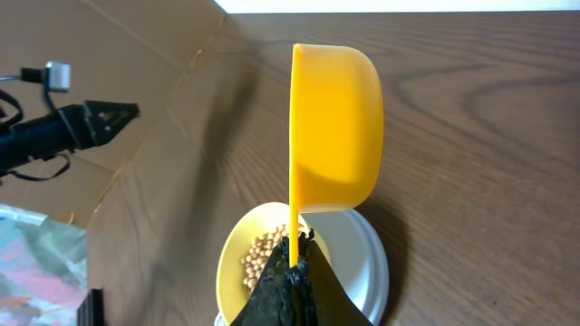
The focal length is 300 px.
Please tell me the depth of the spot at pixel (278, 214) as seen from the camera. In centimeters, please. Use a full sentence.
Seen from the camera, the spot at pixel (278, 214) lies at a depth of 29.7 centimeters.
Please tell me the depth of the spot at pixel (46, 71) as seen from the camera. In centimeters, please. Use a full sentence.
Seen from the camera, the spot at pixel (46, 71) lies at a depth of 41.5 centimeters.
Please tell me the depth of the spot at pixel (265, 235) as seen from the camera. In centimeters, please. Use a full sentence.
Seen from the camera, the spot at pixel (265, 235) lies at a depth of 31.6 centimeters.
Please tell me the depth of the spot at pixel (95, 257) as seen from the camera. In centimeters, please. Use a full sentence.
Seen from the camera, the spot at pixel (95, 257) lies at a depth of 75.9 centimeters.
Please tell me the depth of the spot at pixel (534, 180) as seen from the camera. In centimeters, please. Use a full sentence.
Seen from the camera, the spot at pixel (534, 180) lies at a depth of 23.0 centimeters.
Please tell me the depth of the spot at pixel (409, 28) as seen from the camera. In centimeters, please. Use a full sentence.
Seen from the camera, the spot at pixel (409, 28) lies at a depth of 38.9 centimeters.
